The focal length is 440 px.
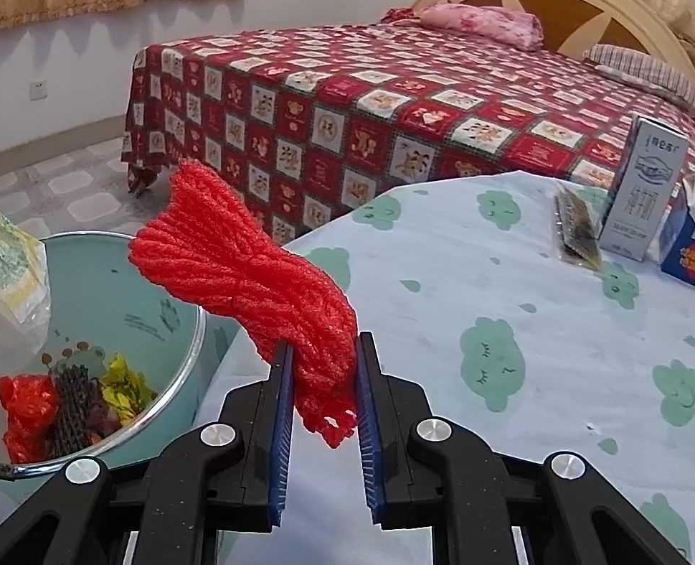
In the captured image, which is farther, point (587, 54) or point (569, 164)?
point (587, 54)

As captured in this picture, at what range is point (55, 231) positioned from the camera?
1299 millimetres

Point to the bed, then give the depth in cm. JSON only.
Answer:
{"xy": [395, 114], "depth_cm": 69.7}

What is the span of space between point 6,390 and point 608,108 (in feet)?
4.47

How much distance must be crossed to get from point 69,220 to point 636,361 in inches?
65.22

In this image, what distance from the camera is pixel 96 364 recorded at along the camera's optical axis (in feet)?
1.27

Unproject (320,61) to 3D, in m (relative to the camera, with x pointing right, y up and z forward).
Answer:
(-0.057, 0.514, 0.943)

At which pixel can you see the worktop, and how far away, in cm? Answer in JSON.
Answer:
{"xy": [574, 380], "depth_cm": 24.7}

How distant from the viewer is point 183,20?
1937mm

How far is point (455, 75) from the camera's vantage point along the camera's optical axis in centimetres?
94.7

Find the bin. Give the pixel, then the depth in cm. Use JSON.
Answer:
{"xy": [97, 306], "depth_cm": 35.4}

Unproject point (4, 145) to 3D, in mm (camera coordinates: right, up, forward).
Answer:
(-1604, 606, 1543)

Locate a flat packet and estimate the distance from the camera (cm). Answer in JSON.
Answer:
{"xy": [574, 220], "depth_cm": 37.1}

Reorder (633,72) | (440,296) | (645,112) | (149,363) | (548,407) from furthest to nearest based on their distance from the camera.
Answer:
1. (633,72)
2. (645,112)
3. (149,363)
4. (440,296)
5. (548,407)

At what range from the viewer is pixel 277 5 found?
2.31 metres

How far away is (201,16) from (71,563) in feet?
8.40

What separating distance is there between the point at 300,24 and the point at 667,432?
2.94 metres

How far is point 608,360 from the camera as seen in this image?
261 millimetres

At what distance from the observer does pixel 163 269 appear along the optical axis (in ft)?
0.49

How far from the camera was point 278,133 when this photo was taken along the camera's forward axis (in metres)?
0.90

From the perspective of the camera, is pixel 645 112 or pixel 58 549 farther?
pixel 645 112
